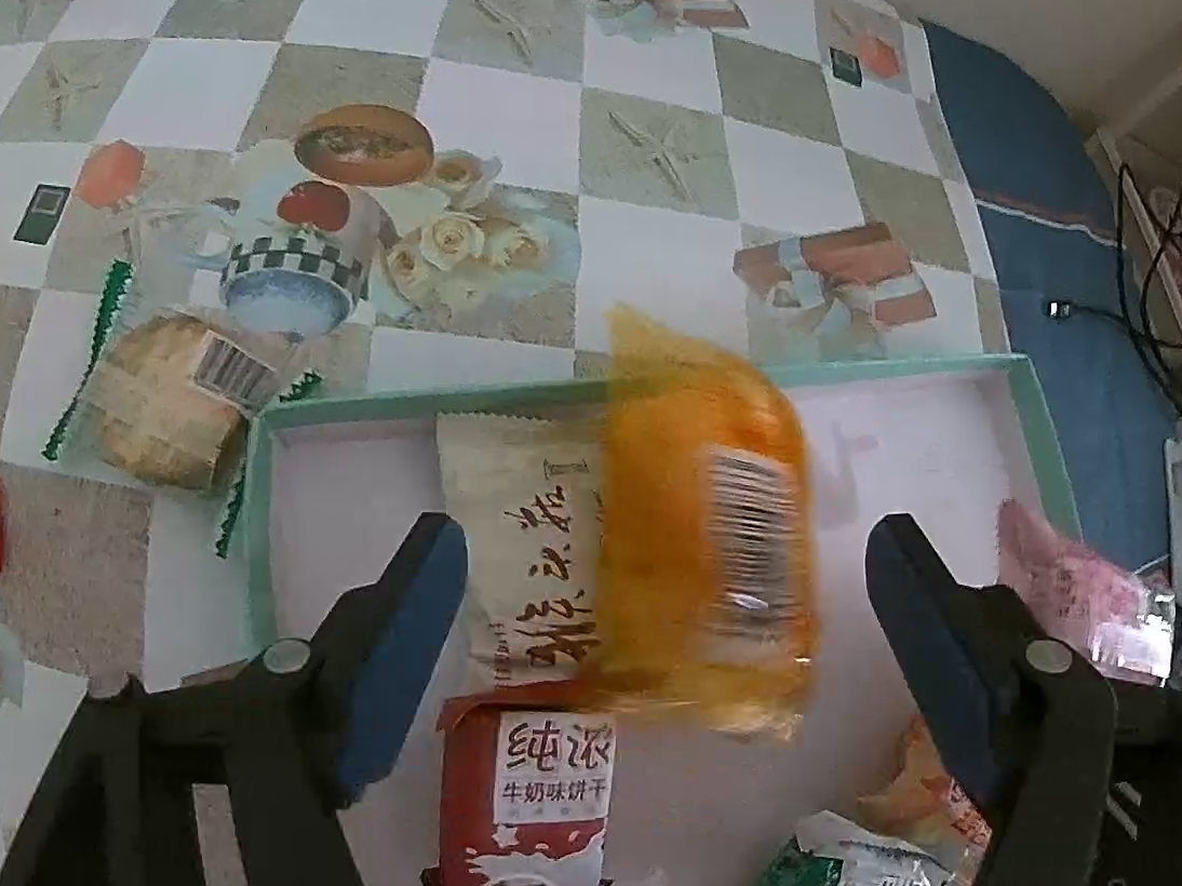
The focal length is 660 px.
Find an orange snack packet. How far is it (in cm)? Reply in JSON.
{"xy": [720, 527], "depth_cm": 15.3}
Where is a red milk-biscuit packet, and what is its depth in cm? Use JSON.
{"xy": [525, 808], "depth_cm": 12.6}
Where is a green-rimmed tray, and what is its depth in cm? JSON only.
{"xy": [1033, 398], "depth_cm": 25.4}
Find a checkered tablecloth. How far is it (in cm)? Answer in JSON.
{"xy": [558, 128], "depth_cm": 25.0}
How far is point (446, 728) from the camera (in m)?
0.125
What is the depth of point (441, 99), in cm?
23.6
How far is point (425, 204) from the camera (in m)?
0.217
